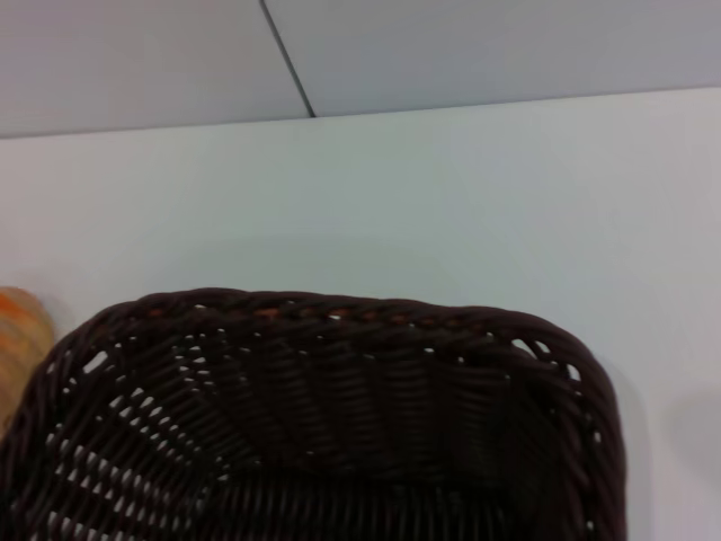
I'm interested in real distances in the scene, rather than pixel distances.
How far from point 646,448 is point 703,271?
91mm

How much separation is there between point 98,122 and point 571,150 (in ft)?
1.019

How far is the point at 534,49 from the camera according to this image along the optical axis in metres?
0.363

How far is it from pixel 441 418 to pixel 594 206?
5.81 inches

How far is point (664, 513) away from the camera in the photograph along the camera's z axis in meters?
0.266

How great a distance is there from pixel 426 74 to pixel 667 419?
221 mm

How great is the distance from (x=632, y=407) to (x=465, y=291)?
0.307 feet

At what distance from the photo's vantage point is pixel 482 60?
0.374 m

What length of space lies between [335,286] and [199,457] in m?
0.107

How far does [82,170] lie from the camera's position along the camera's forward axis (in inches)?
18.26

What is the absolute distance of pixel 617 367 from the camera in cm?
30.2

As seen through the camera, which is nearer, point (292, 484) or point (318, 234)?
point (292, 484)

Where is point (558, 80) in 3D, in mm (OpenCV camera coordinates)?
(105, -106, 380)

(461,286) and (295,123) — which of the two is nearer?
(461,286)

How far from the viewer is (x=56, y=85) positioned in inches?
17.41

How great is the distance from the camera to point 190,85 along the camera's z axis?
0.423m

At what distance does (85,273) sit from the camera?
0.410 m

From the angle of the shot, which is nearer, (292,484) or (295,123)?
(292,484)

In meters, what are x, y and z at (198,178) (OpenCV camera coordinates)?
(-0.107, -0.059, 0.431)

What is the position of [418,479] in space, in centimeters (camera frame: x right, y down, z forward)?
(2.2, 9.3, 30.6)

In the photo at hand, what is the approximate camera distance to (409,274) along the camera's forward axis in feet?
1.163
